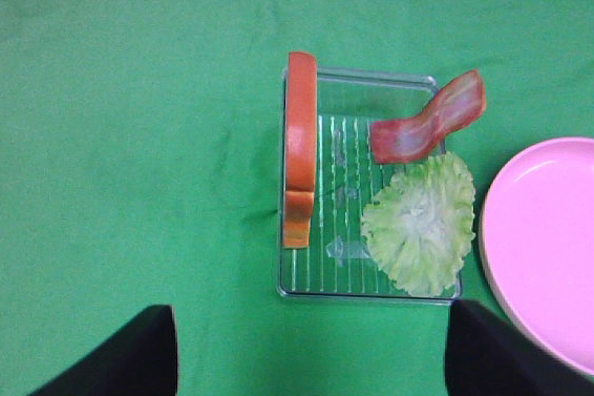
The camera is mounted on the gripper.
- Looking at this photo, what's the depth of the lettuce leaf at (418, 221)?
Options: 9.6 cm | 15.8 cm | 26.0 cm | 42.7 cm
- 42.7 cm
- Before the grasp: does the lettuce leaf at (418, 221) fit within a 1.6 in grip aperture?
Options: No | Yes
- No
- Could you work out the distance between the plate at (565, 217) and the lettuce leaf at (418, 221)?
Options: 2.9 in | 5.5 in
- 5.5 in
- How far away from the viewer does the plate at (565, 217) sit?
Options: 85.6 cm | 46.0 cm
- 46.0 cm
